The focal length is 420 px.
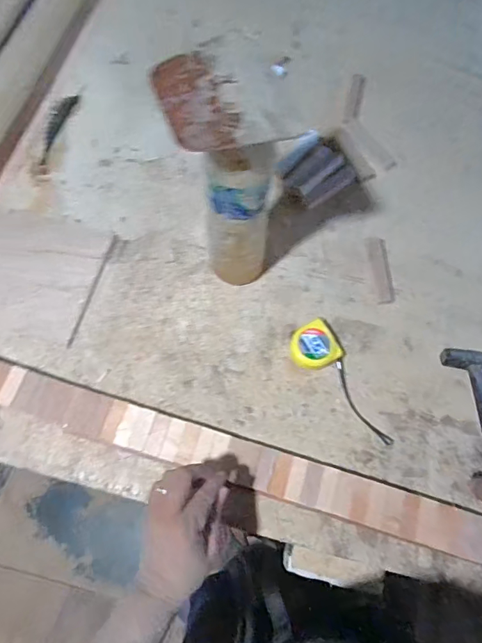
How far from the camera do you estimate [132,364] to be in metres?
0.637

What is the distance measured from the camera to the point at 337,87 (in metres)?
0.836

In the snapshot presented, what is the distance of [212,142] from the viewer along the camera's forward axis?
386 mm

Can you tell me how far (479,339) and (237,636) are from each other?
1.814 ft

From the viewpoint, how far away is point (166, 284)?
2.262ft

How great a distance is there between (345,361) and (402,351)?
0.089 metres

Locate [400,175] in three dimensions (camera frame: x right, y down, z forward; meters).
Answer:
(0.279, -0.254, 0.755)

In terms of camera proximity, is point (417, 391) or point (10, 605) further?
point (10, 605)

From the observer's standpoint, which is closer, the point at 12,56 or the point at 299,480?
the point at 299,480

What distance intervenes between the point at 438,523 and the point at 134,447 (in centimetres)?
41.8

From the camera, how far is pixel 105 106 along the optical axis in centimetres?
81.1

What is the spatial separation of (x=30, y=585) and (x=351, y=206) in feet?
4.506

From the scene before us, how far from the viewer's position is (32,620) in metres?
1.195

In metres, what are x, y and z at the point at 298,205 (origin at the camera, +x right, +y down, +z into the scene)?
(0.097, -0.194, 0.724)

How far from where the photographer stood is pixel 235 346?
654 mm

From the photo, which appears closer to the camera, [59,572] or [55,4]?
[55,4]

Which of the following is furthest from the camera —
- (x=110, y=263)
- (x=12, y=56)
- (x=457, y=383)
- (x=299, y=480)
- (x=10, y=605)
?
(x=10, y=605)

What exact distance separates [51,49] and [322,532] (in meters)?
0.982

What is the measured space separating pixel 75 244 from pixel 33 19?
0.500m

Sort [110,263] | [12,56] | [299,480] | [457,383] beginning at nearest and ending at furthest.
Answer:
[299,480] → [457,383] → [110,263] → [12,56]

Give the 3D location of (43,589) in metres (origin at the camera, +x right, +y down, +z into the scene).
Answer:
(-0.592, 0.802, 1.228)

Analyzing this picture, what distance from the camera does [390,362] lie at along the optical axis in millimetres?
646

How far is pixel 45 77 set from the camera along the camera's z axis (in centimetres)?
82.1
